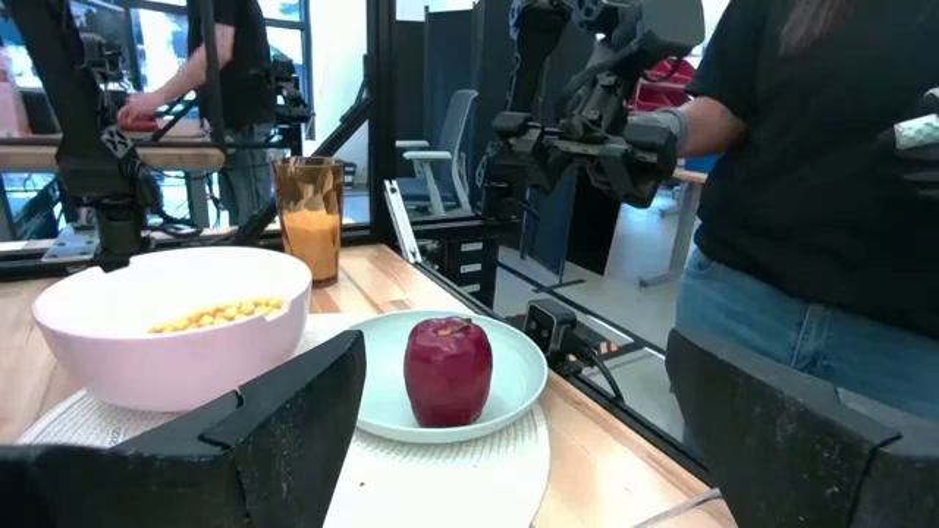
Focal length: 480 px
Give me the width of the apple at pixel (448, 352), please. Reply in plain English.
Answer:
62 mm wide.
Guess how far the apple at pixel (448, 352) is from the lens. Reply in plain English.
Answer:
Roughly 326 mm from the viewpoint.
